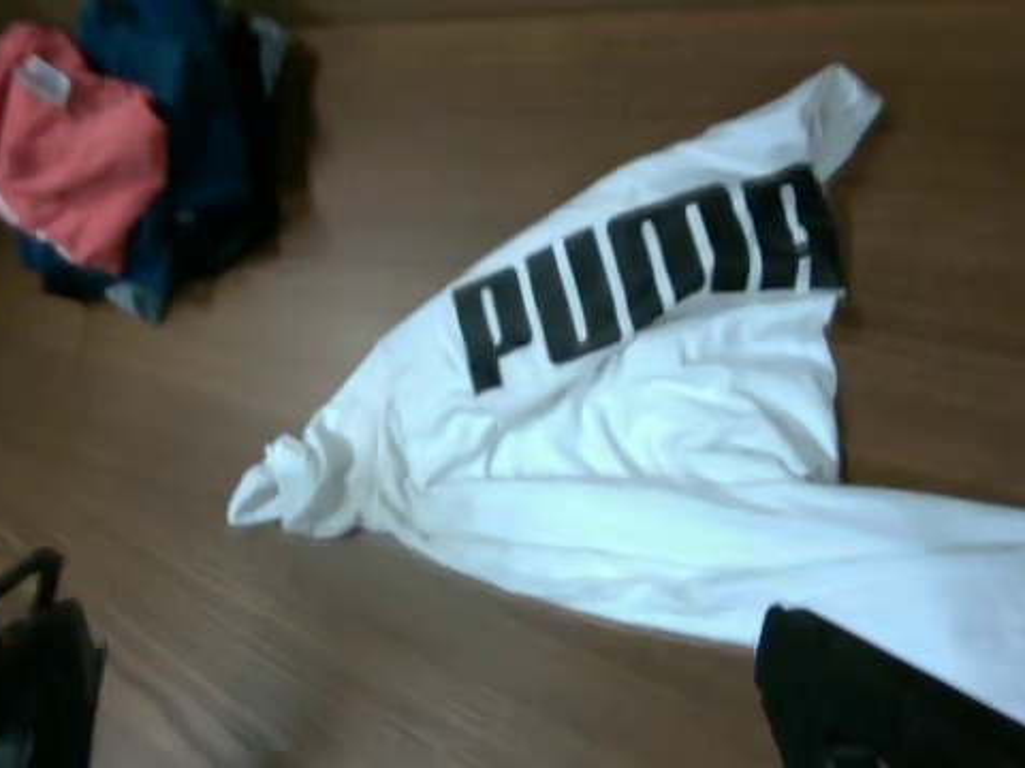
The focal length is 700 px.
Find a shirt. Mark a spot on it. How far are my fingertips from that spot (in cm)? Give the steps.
Where the fingertips would meet: at (438, 636), depth ≈ 9.5 cm
Shirt: at (660, 427), depth ≈ 43.6 cm
Forward = object depth - fingertip depth = 43.6 - 9.5 = 34.1 cm
Right of the fingertips ≈ 13.9 cm
Down from the fingertips ≈ -0.6 cm
Total distance = √(forward² + right² + down²) = √(34.1² + 13.9² + (-0.6)²) = 36.8 cm
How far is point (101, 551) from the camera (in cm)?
59.9
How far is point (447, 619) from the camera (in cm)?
45.7
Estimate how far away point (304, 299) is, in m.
0.585
